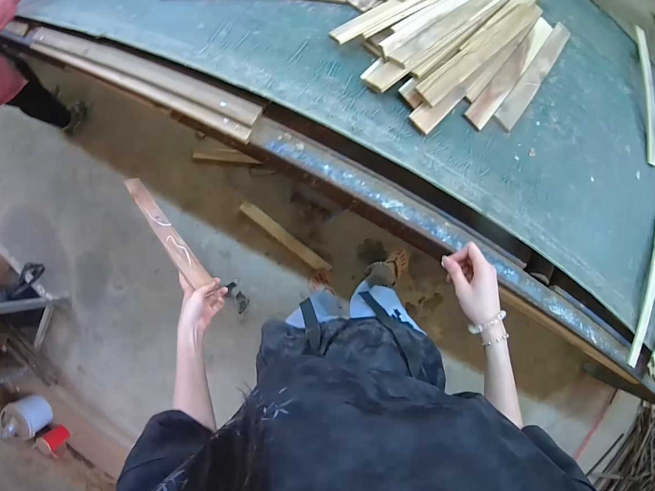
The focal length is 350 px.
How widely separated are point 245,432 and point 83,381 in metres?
1.552

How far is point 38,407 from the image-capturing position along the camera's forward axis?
1029 mm

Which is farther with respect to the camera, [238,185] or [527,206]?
[238,185]

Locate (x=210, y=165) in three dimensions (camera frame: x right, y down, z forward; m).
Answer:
(-0.466, -0.322, 1.305)

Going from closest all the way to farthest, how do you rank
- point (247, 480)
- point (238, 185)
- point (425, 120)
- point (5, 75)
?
point (247, 480)
point (425, 120)
point (5, 75)
point (238, 185)

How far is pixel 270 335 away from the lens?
527 millimetres

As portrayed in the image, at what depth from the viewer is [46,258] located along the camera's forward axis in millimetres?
1235

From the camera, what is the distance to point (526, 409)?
51.31 inches

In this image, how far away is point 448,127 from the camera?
1.893 feet

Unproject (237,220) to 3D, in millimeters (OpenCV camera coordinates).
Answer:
(-350, -97, 1307)

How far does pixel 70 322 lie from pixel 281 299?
1016 millimetres

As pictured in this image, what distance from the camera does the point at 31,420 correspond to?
94.3 centimetres

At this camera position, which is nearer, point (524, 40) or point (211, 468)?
point (211, 468)

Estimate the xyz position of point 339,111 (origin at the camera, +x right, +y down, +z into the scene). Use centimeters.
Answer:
(2.5, -22.2, 54.8)

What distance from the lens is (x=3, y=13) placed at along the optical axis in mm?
431

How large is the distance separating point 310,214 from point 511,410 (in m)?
1.066

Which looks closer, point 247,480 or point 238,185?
point 247,480

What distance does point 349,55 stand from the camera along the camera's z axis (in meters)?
0.577

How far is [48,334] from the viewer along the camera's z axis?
48.14 inches

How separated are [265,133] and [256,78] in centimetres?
10.1

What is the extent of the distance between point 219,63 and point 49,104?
3.832 ft

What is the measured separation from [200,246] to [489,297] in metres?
1.146

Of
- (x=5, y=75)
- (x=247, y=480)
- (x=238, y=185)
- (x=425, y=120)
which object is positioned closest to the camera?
(x=247, y=480)
